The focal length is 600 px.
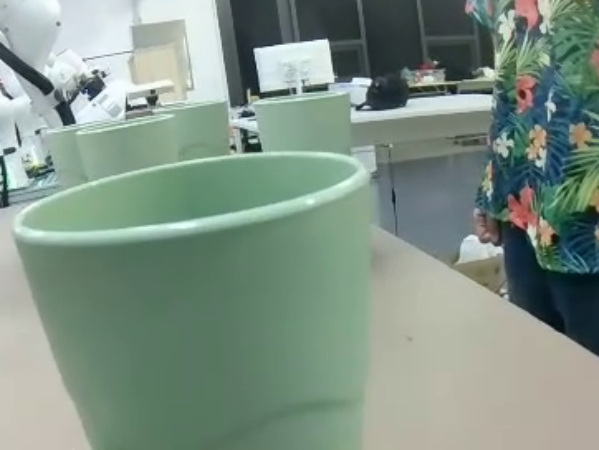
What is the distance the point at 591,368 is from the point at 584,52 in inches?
17.45

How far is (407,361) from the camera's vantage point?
0.371 meters

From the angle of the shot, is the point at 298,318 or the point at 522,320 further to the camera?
the point at 522,320

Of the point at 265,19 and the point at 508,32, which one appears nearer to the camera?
the point at 508,32

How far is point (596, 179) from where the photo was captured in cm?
65.0

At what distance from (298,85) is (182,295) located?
602.3 cm

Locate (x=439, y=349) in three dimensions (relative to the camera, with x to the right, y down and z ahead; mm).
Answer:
(95, 81, 383)

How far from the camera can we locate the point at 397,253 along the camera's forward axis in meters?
0.577

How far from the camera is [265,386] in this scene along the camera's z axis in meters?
0.112

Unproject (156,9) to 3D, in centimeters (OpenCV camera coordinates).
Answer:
(-147.1, -235.5, 597.8)

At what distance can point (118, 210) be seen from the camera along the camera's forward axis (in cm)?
16.2

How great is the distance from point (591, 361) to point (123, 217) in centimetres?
31.0

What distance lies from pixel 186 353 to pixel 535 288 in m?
0.849

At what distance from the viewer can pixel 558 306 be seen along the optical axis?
0.777 m

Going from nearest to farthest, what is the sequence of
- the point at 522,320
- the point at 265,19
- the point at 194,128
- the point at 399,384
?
the point at 399,384, the point at 522,320, the point at 194,128, the point at 265,19

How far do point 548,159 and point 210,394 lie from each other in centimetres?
68.5

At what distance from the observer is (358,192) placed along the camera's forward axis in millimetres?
115

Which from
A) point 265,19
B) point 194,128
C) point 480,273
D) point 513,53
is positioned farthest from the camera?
point 265,19

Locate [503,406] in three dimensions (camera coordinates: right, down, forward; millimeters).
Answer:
(117, 98, 309)

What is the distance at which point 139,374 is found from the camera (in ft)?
0.350

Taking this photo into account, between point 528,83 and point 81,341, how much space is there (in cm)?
73.0

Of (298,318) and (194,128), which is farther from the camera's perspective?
(194,128)

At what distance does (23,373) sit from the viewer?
1.309ft
